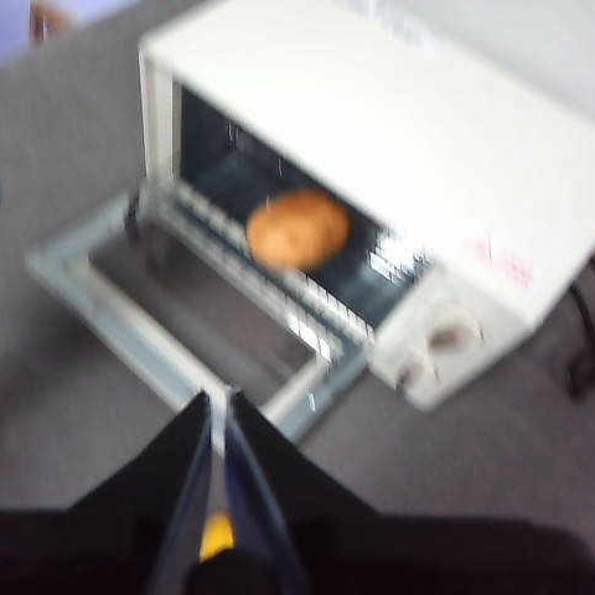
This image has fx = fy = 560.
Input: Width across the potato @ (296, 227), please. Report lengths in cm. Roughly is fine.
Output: 9 cm.
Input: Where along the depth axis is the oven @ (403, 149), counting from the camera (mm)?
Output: 391 mm.
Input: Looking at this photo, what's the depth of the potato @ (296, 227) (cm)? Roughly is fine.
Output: 50 cm.
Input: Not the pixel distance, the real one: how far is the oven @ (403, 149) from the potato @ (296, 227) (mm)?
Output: 133 mm.
